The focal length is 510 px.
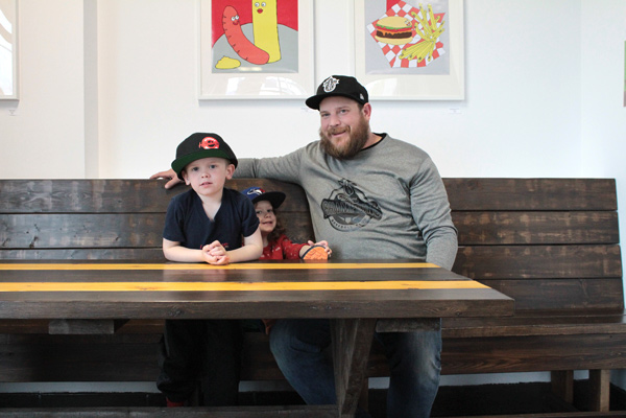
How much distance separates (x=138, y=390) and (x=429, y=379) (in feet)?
4.86

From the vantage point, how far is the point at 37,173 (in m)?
2.50

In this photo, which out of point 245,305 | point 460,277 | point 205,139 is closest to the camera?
point 245,305

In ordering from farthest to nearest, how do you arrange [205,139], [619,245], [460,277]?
[619,245], [205,139], [460,277]

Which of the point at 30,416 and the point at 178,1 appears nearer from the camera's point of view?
the point at 30,416

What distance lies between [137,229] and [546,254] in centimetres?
181

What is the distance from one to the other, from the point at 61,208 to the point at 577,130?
8.48 ft

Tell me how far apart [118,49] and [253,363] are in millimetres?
1744

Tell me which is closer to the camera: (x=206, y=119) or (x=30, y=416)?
(x=30, y=416)

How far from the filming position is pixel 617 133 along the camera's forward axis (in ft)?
7.75

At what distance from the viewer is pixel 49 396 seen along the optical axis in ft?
7.80

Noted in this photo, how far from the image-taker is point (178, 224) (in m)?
1.70

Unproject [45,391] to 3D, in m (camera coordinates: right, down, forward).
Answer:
(-1.26, 0.86, 2.39)

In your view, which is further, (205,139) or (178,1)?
(178,1)

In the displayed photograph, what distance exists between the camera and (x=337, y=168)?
2064mm

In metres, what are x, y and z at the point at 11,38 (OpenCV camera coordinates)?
(-1.46, -0.83, 2.46)

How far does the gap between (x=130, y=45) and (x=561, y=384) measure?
106 inches

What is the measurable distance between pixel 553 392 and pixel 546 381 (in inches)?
3.0

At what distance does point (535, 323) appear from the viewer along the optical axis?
186 cm

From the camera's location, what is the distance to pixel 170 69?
2.60m

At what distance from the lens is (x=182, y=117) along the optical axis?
2.61 m

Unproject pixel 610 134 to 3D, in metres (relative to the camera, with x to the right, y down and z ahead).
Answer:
(1.42, -0.36, 2.42)

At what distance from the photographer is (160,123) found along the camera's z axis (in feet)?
8.58
